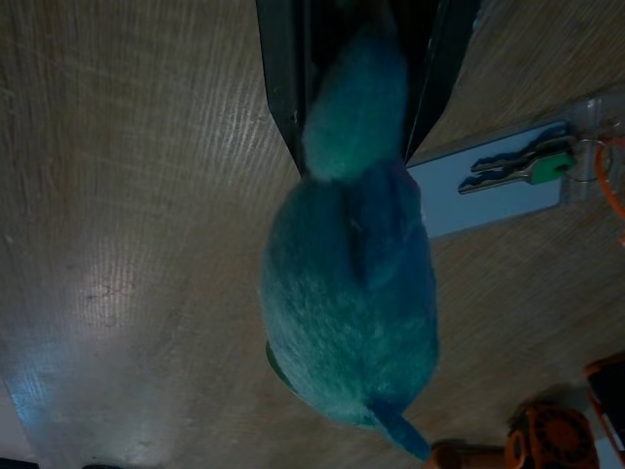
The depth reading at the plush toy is 7.0 centimeters.
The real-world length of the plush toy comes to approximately 7.6 centimeters.
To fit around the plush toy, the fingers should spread 3.3 centimeters.
